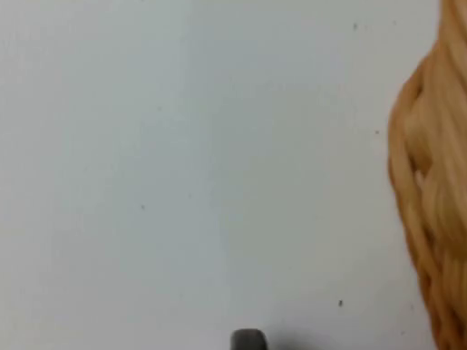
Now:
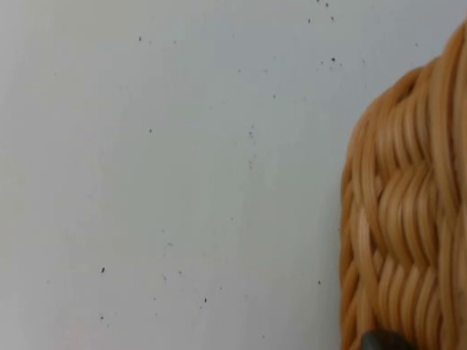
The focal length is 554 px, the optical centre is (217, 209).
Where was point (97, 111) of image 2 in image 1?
[316, 119]
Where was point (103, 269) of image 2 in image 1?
[339, 302]
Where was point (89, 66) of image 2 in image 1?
[303, 67]
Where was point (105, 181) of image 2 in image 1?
[332, 199]
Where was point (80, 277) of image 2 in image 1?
[315, 313]
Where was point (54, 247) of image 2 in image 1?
[284, 281]
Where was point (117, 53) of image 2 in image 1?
[333, 47]
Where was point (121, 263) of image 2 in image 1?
[359, 293]
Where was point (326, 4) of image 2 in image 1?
out of view
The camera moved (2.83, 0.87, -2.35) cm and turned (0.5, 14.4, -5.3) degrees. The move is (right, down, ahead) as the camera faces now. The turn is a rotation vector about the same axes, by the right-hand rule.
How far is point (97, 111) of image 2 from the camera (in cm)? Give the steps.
In image 1: (316, 119)
Lens distortion: small
With the camera's turn undone = (316, 119) rotated by (-0.5, -14.4, 5.3) degrees = (183, 128)
Shift in x = 183 − 97 = 86 px
Pixels from centre = 183 − 217 = -34 px
Depth = (focal length × move right − pixels from centre × move ahead) / shift = (554 × 2.83 − (-34) × (-2.35)) / 86 = (1567.82 − 79.9) / 86 = 1487.92 / 86 = 17.3 cm
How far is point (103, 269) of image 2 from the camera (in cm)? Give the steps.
In image 1: (339, 302)
Lens distortion: small
With the camera's turn undone = (339, 302) rotated by (-0.5, -14.4, 5.3) degrees = (189, 309)
Shift in x = 189 − 103 = 86 px
Pixels from centre = 189 − 217 = -28 px
Depth = (focal length × move right − pixels from centre × move ahead) / shift = (554 × 2.83 − (-28) × (-2.35)) / 86 = (1567.82 − 65.8) / 86 = 1502.02 / 86 = 17.5 cm
